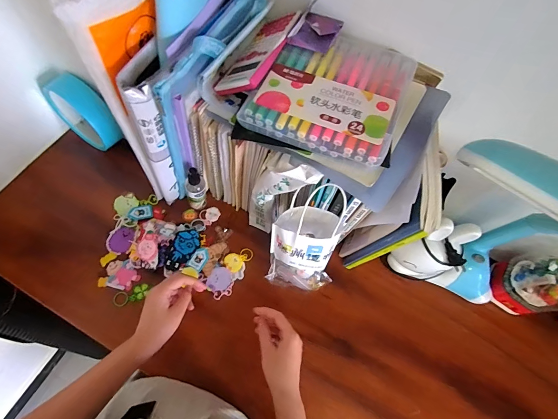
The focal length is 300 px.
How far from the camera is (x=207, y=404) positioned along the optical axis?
437 mm

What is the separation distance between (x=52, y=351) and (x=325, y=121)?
1.257 m

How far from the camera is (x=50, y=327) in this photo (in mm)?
726

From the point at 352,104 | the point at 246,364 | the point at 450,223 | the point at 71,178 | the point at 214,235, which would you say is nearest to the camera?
the point at 352,104

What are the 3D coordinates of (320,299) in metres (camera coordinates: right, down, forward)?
(0.082, 0.177, 0.601)

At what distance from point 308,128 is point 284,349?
309 mm

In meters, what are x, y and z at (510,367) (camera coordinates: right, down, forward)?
(0.449, 0.306, 0.599)

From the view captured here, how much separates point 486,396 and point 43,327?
953mm

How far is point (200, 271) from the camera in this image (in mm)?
595

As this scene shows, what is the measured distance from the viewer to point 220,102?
437 mm

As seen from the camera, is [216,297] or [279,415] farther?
[216,297]

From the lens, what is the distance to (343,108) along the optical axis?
0.377 meters

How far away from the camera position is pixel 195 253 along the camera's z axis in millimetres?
600

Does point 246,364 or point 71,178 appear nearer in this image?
point 246,364

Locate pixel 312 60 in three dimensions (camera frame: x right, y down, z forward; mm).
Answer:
(45, -202, 416)

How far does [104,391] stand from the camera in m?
0.367

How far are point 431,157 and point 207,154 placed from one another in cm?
34.0

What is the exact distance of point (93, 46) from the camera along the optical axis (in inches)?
12.48

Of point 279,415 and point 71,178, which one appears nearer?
point 279,415

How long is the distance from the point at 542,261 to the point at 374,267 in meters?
0.295

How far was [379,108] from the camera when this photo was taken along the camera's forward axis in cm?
37.8

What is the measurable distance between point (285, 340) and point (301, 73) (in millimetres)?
372

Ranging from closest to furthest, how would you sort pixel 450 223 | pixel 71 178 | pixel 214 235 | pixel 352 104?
pixel 352 104, pixel 450 223, pixel 214 235, pixel 71 178
